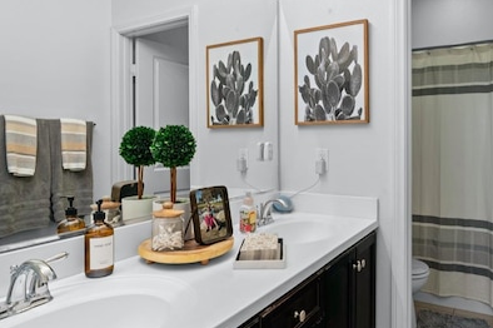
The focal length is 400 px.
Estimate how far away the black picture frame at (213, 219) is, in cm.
135.0
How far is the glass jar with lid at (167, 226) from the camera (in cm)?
124.5
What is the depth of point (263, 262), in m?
1.20
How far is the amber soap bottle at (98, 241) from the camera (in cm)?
112.5
